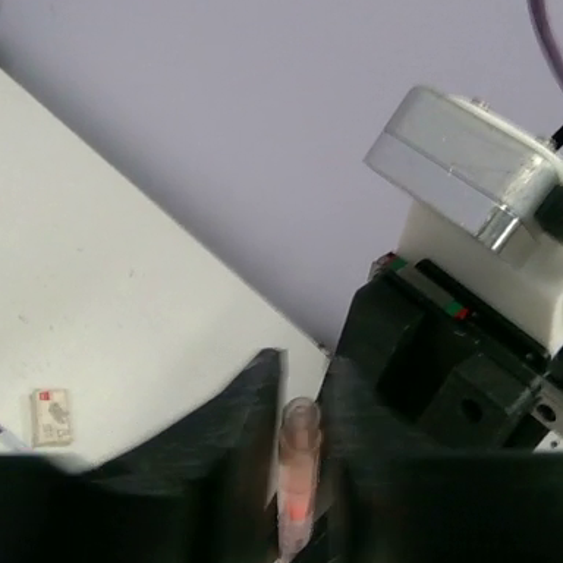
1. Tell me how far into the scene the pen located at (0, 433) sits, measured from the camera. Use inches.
Depth: 20.4 in.
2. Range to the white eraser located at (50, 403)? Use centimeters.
Somewhere near 54.6 cm.
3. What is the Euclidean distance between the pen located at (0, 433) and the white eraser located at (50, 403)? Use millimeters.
Roughly 48 mm.
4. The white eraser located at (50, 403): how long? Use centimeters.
Approximately 5.4 cm.
